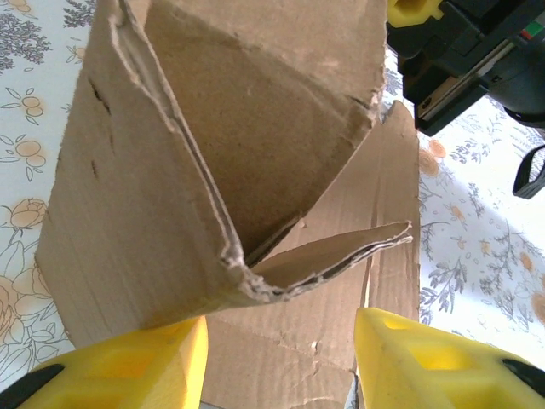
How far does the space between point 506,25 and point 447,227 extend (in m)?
0.258

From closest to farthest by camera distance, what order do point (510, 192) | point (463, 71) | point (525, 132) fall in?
point (463, 71)
point (510, 192)
point (525, 132)

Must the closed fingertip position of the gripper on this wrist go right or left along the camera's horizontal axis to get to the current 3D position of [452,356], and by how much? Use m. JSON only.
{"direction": "right", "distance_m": 0.035}

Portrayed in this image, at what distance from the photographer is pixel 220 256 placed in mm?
55

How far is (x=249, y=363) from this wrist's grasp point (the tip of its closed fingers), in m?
0.125

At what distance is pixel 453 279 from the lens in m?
0.313

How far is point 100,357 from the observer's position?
6.8 centimetres

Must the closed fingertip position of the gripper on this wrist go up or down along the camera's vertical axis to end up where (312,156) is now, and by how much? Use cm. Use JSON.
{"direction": "up", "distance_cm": 4.3}

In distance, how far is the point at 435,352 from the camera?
0.072m

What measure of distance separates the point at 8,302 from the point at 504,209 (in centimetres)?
48.8

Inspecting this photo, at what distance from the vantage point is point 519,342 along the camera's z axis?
311mm

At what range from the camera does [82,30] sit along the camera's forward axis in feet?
0.860

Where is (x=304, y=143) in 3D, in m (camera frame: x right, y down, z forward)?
(0.005, -0.011, 0.060)

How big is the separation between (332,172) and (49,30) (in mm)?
290

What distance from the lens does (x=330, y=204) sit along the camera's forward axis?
0.289 meters

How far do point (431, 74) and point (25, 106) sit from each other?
0.245 m

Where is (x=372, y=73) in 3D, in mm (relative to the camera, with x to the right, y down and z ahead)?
(18, -24, 62)

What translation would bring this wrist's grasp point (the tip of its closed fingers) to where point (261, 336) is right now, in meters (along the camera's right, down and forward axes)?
(-0.010, 0.049, 0.118)

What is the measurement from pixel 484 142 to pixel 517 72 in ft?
1.275

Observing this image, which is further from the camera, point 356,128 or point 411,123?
point 411,123

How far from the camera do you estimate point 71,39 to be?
254 mm

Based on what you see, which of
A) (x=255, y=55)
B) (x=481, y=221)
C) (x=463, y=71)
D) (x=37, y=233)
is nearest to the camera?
(x=255, y=55)

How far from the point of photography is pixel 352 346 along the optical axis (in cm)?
23.5

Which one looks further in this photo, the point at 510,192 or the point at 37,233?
the point at 510,192

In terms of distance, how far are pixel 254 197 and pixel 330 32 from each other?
35 millimetres

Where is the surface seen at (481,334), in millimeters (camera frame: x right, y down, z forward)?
(186, 116, 295)

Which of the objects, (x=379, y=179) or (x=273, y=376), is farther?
(x=379, y=179)
